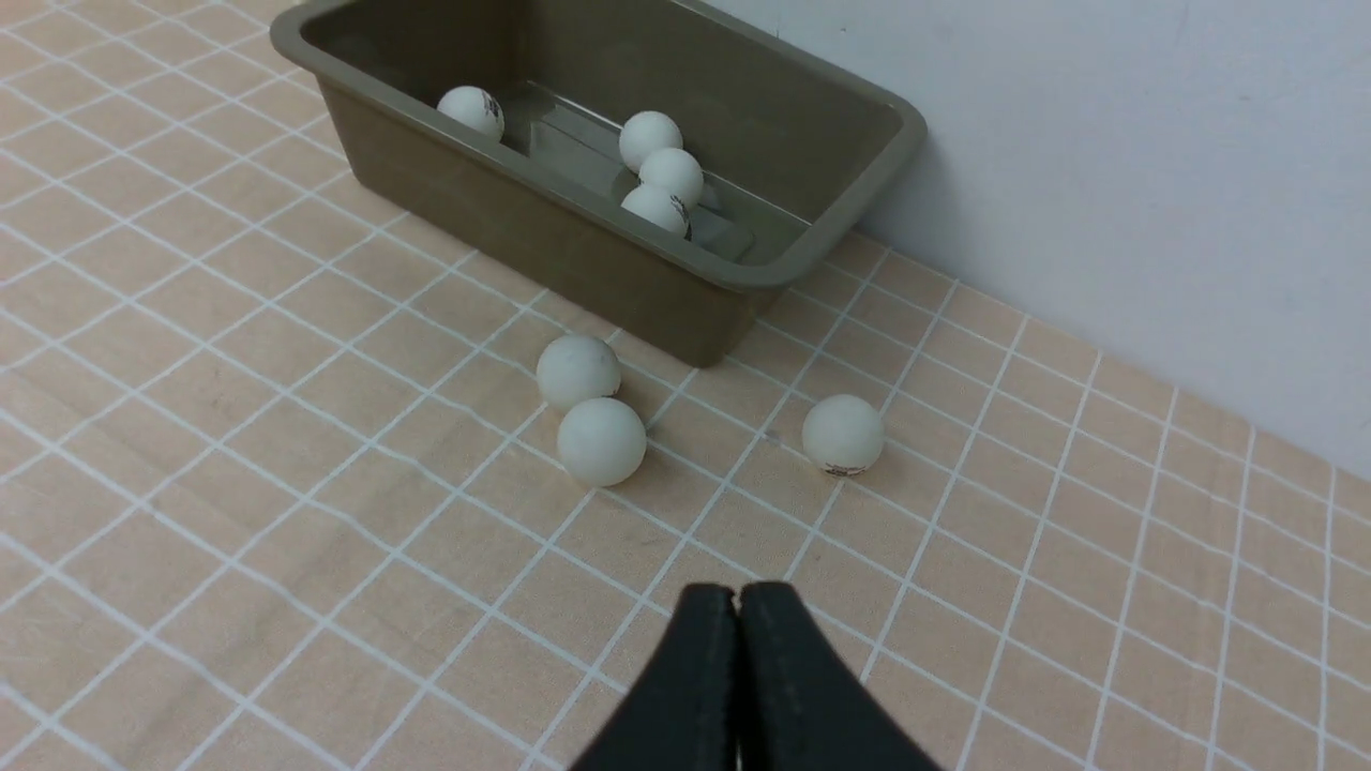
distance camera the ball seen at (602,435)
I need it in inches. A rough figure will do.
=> About 17 inches.
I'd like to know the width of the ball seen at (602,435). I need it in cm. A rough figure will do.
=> The ball seen at (602,435): about 4 centimeters.
